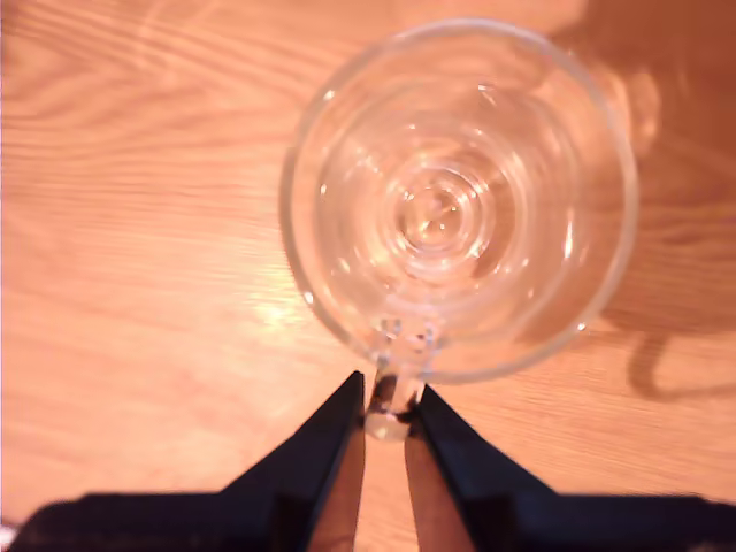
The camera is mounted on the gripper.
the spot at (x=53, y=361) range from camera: 10.5 in.
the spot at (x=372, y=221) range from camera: 8.1 in.
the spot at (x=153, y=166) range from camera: 9.6 in.
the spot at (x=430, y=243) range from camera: 8.0 in.
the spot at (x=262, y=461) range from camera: 3.5 in.
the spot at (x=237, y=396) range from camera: 10.0 in.
